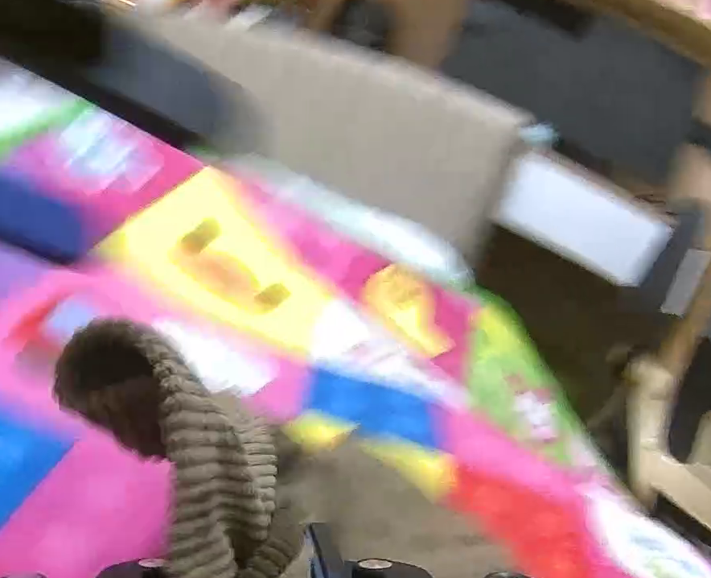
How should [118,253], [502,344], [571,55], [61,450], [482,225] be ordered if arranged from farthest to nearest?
[571,55], [482,225], [502,344], [118,253], [61,450]

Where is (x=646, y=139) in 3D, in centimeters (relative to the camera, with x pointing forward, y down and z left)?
(146.6, -42.8, -79.0)

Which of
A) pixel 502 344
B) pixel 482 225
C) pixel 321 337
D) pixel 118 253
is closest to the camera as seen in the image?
pixel 118 253

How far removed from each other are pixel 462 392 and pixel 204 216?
339mm

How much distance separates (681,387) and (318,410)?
745mm

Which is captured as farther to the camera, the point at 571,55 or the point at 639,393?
the point at 571,55

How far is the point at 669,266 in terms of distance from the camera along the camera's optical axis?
32.15 inches

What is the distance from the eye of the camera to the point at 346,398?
0.39m

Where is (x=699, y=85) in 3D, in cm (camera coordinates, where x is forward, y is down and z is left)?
(141.0, -59.8, -96.0)

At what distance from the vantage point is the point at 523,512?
33.2cm

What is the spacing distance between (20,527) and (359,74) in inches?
49.50

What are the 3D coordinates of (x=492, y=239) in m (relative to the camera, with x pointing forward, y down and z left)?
(1.396, -0.122, -0.323)

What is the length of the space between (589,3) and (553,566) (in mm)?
1759

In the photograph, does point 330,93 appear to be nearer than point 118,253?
No

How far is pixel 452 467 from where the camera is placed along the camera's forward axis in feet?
1.14

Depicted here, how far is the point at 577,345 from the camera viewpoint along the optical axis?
57.24 inches

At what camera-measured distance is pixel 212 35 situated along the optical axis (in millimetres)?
1428

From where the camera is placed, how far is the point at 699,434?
32.69 inches

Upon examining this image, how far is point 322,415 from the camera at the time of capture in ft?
1.17

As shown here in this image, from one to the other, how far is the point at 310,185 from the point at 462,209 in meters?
0.32

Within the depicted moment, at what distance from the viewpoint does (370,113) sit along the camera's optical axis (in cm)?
129.1

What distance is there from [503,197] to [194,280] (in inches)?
36.73
